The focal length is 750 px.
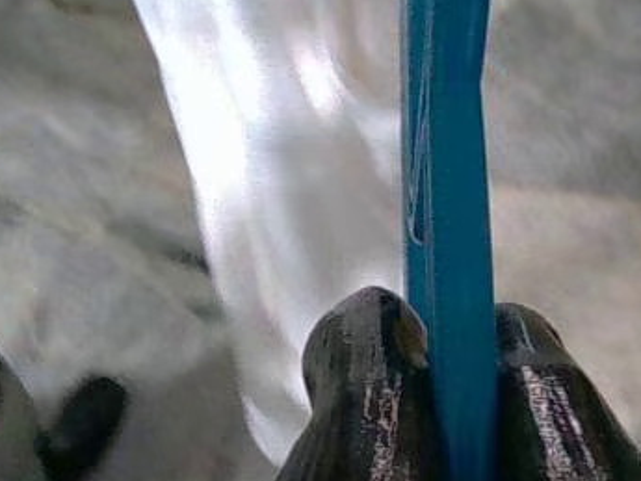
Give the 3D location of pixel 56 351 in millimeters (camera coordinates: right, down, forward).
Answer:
(-311, 134, 917)

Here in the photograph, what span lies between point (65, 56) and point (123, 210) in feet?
0.855

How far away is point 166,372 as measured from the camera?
886 millimetres

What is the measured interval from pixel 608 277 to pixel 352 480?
2.858ft

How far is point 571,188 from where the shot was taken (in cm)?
91.4

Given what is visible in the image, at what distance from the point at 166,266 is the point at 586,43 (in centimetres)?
61.3

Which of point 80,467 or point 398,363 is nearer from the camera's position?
point 398,363

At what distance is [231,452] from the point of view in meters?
0.839

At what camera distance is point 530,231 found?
0.900 meters

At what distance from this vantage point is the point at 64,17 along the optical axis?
1.122m

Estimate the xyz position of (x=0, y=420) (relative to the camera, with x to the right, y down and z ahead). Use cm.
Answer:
(-23.1, 13.2, 56.0)

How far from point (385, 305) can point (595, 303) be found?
0.833 metres

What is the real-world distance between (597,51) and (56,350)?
0.777 meters

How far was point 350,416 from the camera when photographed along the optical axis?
67mm

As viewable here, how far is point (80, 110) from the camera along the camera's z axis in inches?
41.44

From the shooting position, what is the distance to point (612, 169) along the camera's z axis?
0.915m

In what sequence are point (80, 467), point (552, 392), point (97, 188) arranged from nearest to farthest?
point (552, 392) < point (80, 467) < point (97, 188)

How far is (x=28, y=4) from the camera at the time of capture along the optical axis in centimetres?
114.0

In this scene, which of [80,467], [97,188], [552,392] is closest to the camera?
[552,392]

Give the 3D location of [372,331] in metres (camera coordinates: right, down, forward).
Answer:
(0.006, 0.010, 0.080)

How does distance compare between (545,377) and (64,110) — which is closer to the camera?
(545,377)

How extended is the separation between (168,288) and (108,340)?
9.2 cm

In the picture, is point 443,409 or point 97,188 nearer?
point 443,409
